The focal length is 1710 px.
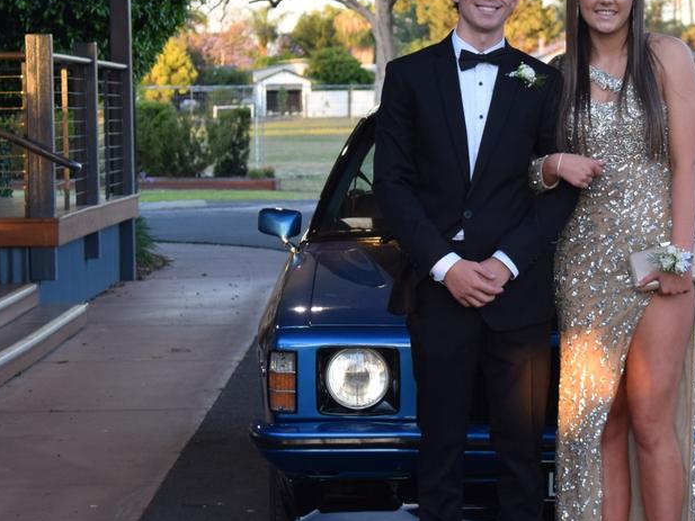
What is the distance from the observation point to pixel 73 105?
1385 centimetres

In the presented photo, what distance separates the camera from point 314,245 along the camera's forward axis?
6.50 m

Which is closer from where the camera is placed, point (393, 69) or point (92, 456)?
point (393, 69)

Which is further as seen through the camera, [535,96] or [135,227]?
[135,227]

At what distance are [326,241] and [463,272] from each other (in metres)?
1.93

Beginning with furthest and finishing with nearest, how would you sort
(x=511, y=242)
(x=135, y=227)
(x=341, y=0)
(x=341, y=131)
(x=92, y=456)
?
1. (x=341, y=131)
2. (x=341, y=0)
3. (x=135, y=227)
4. (x=92, y=456)
5. (x=511, y=242)

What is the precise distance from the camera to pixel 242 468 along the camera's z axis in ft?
24.5

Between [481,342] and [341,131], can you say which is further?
[341,131]

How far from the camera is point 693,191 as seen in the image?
482 centimetres

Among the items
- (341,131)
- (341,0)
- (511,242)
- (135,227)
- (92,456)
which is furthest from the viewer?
(341,131)

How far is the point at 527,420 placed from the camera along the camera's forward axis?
4836mm

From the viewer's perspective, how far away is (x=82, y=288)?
43.7ft

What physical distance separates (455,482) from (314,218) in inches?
81.4

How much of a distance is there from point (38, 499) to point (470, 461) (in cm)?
239

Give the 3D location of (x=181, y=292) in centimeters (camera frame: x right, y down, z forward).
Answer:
(-140, 27, 1457)

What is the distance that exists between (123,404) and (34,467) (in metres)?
1.62

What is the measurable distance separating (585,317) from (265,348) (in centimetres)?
112

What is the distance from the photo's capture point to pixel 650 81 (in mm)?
4769

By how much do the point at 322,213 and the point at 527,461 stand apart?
7.14 feet

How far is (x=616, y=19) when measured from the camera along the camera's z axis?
4773 millimetres

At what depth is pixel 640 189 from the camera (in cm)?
482

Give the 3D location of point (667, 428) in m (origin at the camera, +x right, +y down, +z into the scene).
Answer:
(0.92, 0.48, 4.88)

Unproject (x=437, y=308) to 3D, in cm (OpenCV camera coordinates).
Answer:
(25, 14, 479)
